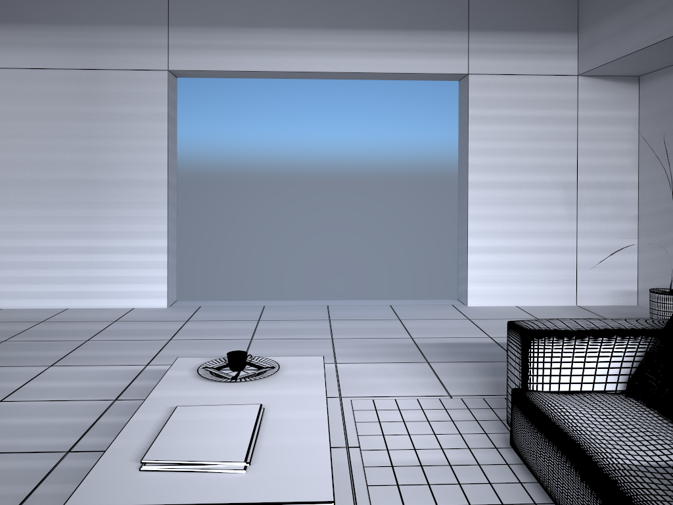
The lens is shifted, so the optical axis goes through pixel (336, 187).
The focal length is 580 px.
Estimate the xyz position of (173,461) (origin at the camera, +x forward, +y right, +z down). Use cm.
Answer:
(155, -44, 73)

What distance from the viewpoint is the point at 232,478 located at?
4.96 feet

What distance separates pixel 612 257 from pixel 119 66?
198 inches

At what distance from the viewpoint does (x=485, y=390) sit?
3.26 meters

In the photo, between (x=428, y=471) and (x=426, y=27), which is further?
(x=426, y=27)

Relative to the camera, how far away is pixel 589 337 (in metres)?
2.43

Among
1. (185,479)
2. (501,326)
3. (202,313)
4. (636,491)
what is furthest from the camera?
(202,313)

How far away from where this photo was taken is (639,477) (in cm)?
168

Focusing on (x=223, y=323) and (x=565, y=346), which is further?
(x=223, y=323)

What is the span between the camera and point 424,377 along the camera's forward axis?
3481 mm

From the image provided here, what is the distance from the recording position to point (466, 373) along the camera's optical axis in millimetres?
3559

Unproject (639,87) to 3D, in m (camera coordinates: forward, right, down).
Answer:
(5.60, 2.93, -0.98)

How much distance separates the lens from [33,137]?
17.6ft

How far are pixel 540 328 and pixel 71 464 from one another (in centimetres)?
203

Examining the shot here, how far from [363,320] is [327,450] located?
3309mm

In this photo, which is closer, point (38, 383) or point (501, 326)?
point (38, 383)

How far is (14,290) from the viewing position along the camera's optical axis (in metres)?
5.36

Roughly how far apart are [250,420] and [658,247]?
472 cm

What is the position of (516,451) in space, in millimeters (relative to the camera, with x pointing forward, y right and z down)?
(2327, 722, 1057)

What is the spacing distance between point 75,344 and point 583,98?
4911 mm

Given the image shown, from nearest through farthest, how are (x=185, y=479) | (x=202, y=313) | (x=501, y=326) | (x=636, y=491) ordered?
(x=185, y=479)
(x=636, y=491)
(x=501, y=326)
(x=202, y=313)

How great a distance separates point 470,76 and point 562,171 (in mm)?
1274

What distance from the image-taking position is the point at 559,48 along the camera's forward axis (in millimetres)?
5574
